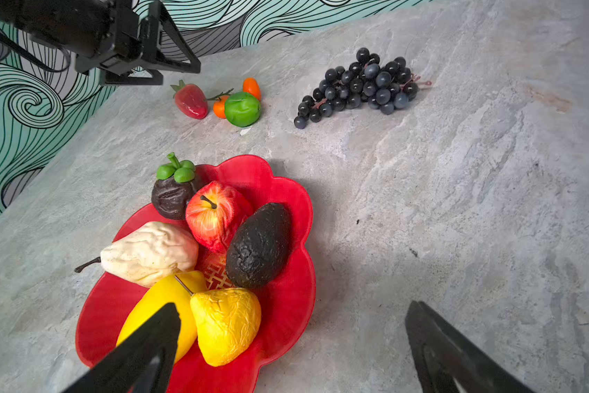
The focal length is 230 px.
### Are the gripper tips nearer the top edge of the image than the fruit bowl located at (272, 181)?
No.

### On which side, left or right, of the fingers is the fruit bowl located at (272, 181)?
Left, judging by the image.

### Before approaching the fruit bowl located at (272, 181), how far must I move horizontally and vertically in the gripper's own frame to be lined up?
You'd move 1.9 centimetres left and 3.2 centimetres down.

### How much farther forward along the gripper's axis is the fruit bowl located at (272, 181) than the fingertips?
Estimated 17.4 centimetres.

